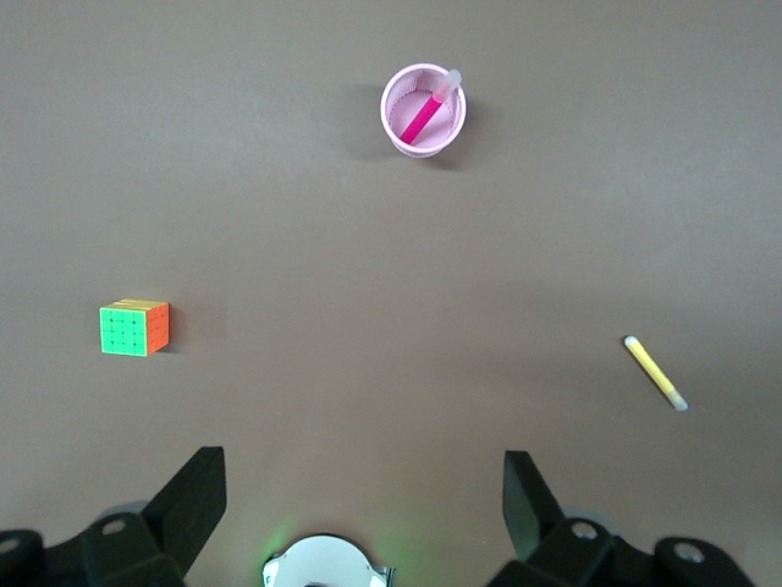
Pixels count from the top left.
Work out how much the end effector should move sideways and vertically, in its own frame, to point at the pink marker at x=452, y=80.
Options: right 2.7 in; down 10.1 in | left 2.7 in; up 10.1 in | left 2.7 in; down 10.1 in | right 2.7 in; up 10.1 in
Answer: right 2.7 in; up 10.1 in
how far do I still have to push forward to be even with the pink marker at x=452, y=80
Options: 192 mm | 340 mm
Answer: 340 mm
